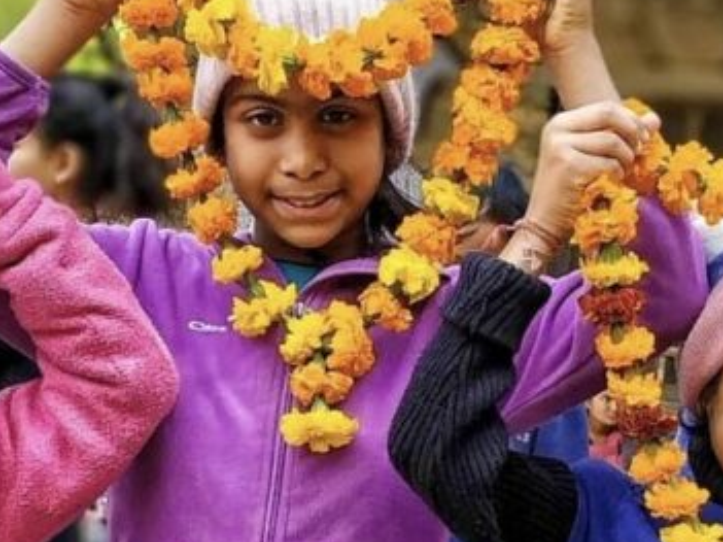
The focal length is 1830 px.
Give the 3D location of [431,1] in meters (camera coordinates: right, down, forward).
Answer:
(0.09, -0.35, 2.42)

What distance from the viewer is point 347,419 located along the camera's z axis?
93.9 inches

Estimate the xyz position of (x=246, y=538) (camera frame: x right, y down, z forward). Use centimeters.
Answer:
(-15, 36, 242)

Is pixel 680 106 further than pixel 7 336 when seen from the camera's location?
Yes

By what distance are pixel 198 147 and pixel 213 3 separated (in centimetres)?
22

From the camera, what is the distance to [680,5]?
30.9ft

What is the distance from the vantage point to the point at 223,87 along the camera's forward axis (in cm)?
257

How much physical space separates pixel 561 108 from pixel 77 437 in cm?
82

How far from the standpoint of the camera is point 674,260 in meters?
2.46

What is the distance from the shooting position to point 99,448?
7.66 ft

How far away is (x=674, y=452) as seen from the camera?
237 centimetres

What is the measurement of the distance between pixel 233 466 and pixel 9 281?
1.28 ft

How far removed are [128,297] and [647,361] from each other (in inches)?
27.2

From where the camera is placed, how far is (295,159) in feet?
8.11

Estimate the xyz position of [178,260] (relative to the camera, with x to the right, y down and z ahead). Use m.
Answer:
(-0.26, -0.01, 2.59)

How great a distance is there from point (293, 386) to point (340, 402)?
0.23 feet

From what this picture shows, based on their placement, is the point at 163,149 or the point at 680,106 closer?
the point at 163,149

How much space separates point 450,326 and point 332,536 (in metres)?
0.34

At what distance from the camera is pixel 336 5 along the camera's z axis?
250 centimetres

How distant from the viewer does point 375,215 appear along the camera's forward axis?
265 cm
